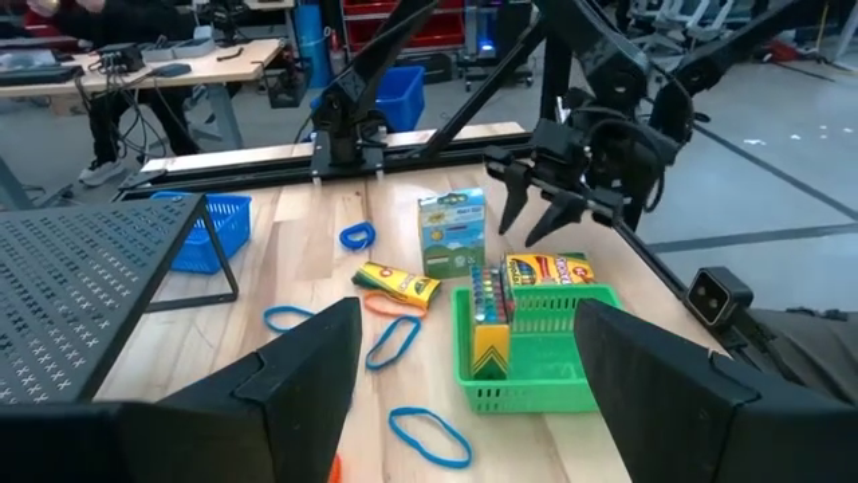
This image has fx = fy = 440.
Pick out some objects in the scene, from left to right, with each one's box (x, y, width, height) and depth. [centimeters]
1. black keyboard: [0, 66, 83, 21]; 165.3 cm
2. black perforated metal stand: [0, 195, 239, 209]; 31.6 cm
3. wooden desk: [0, 39, 280, 110]; 170.2 cm
4. wooden desk: [99, 146, 621, 337]; 57.8 cm
5. blue plastic basket: [151, 192, 100, 82]; 60.3 cm
6. blue rubber band: [339, 221, 38, 30]; 59.7 cm
7. yellow crayon box: [351, 262, 89, 48]; 48.7 cm
8. green plastic basket: [452, 284, 169, 129]; 40.7 cm
9. yellow crayon box: [472, 323, 37, 57]; 33.6 cm
10. yellow crayon box: [503, 254, 94, 34]; 47.4 cm

